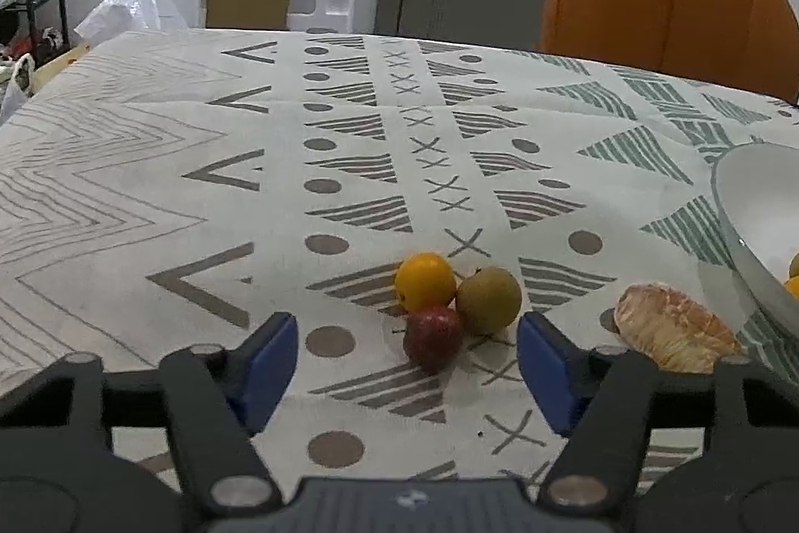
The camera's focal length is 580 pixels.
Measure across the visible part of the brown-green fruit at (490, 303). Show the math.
Real size ≈ 2.6 cm
Opposite edges: (476, 271), (502, 330)
Apparent size = √((502 − 476)² + (330 − 271)²) = 64 px
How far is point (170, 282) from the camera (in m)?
0.215
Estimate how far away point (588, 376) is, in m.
0.100
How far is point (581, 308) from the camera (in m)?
0.241
